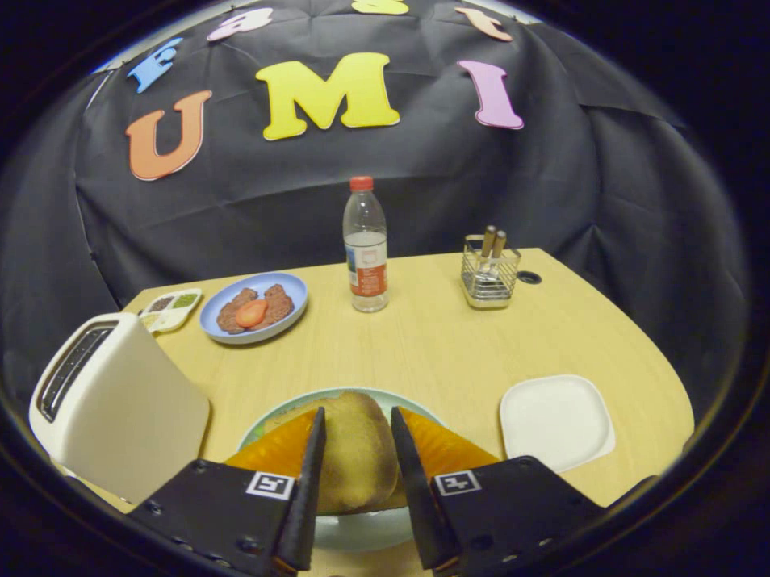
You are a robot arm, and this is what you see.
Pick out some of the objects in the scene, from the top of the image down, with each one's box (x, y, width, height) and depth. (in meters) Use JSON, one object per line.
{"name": "plastic bottle", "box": [343, 176, 45, 136], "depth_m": 0.346}
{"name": "metal wire basket", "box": [461, 235, 60, 73], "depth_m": 0.388}
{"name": "blue plate", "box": [199, 272, 109, 73], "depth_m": 0.488}
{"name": "brown meat patty", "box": [249, 284, 45, 47], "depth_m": 0.437}
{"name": "brown meat patty", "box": [216, 288, 41, 47], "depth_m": 0.406}
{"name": "tomato slice", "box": [235, 299, 32, 29], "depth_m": 0.404}

